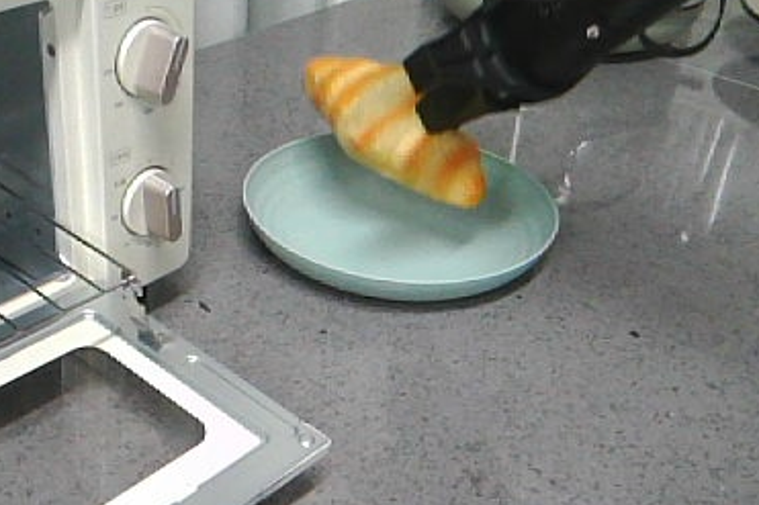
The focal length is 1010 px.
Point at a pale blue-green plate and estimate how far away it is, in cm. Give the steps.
Pixel: (361, 234)
Edges: (244, 203), (550, 239)
Span in the image = sqrt((550 - 244)**2 + (239 - 203)**2) = 308 px
True span ~ 19.2 cm
Distance = focal length * true span / span in the image = 1010 * 19.2 / 308 = 63.0 cm
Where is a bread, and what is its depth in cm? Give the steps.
Pixel: (365, 99)
Edges: (322, 58), (470, 205)
Span in the image = sqrt((470 - 322)**2 + (205 - 58)**2) = 209 px
True span ~ 13.0 cm
Distance = focal length * true span / span in the image = 1010 * 13.0 / 209 = 62.8 cm
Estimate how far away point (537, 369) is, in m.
0.546
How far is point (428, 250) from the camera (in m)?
0.627
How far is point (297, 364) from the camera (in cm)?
53.8
